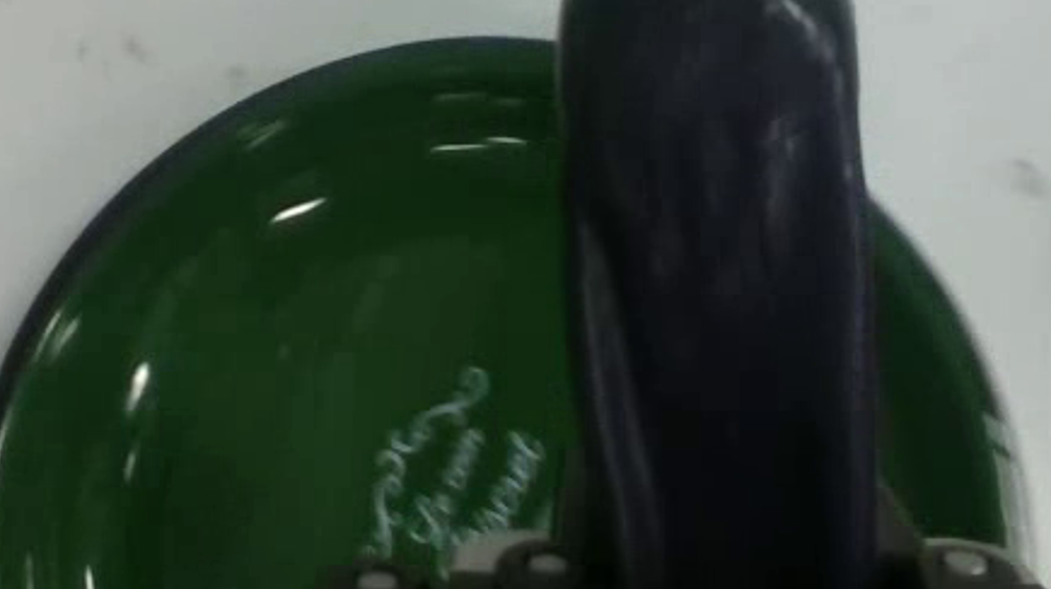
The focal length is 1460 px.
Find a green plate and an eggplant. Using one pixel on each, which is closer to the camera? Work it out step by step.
Green plate: pixel (252, 476), depth ≈ 33.5 cm
Eggplant: pixel (716, 281), depth ≈ 14.5 cm
Depths: 14.5 < 33.5
Closer to the camera: eggplant
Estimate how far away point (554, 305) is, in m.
0.350
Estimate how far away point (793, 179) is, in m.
0.146
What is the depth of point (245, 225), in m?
0.344
